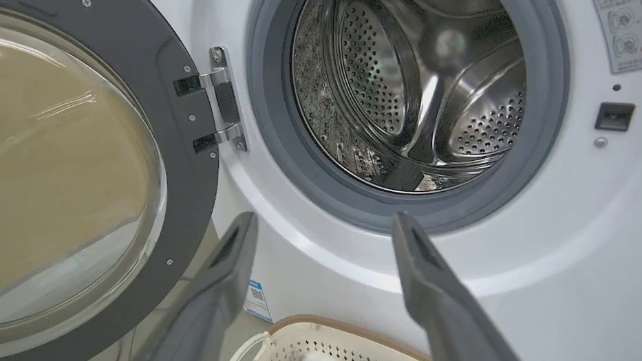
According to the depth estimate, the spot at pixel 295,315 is 52 centimetres from the camera.
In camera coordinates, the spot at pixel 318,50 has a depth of 73 centimetres.
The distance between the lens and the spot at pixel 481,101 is 65 centimetres.
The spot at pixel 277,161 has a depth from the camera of 47 centimetres.
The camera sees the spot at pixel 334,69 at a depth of 77 centimetres.
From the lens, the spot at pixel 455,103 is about 68 centimetres away.
